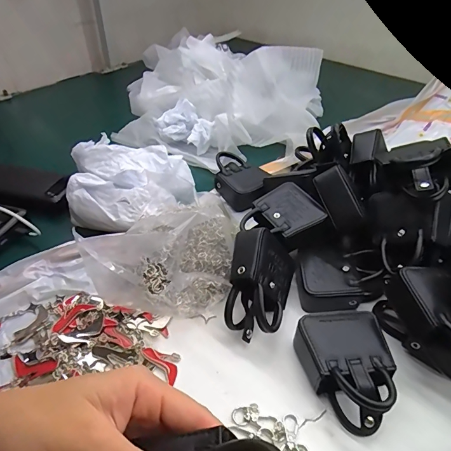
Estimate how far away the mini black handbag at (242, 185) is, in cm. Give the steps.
Endpoints: (216, 163), (264, 189)
Physical span ≈ 8.2 cm
Apparent span = √((264 − 216)² + (189 − 163)²) = 55 px
Focal length ≈ 350 px
Distance from the camera = focal length × physical span / apparent span = 350 × 8.2 / 55 = 52.2 cm
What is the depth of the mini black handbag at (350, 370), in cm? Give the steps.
Endpoints: (314, 313), (372, 434)
Physical span ≈ 11.9 cm
Apparent span = √((372 − 314)² + (434 − 313)²) = 134 px
Distance from the camera = focal length × physical span / apparent span = 350 × 11.9 / 134 = 31.1 cm
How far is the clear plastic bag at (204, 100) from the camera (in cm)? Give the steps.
Endpoints: (129, 99), (322, 99)
Physical span ≈ 36.8 cm
Apparent span = 322 − 129 = 193 px
Distance from the camera = focal length × physical span / apparent span = 350 × 36.8 / 193 = 66.7 cm
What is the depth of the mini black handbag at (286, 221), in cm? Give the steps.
Endpoints: (240, 230), (306, 192)
Physical span ≈ 9.0 cm
Apparent span = √((306 − 240)² + (230 − 192)²) = 76 px
Distance from the camera = focal length × physical span / apparent span = 350 × 9.0 / 76 = 41.4 cm
